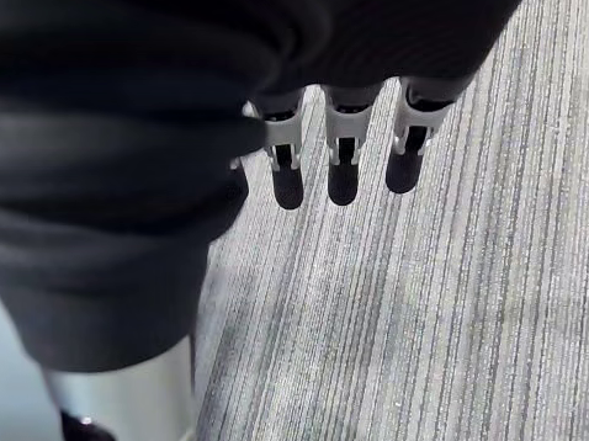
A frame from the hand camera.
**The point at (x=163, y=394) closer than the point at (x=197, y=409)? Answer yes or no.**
Yes.

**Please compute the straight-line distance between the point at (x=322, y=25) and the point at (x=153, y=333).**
5.7cm.

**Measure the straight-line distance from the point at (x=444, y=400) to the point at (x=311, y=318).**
18.0cm.

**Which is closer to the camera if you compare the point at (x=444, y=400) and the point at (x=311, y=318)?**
The point at (x=444, y=400).

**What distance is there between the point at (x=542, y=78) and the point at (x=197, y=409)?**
61.0cm.

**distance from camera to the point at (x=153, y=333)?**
6.3cm.

